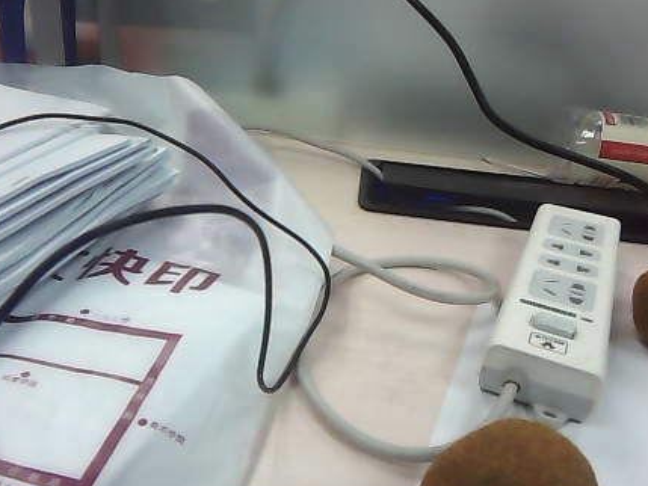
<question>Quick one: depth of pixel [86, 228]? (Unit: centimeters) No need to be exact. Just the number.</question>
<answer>37</answer>
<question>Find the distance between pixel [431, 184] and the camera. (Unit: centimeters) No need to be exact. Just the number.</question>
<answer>57</answer>
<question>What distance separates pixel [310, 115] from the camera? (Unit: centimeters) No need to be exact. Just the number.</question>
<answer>67</answer>
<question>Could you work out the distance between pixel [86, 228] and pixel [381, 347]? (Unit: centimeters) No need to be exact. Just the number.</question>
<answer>18</answer>
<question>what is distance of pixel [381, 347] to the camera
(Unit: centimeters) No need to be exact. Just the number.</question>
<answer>39</answer>
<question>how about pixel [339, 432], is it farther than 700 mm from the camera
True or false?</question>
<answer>False.</answer>
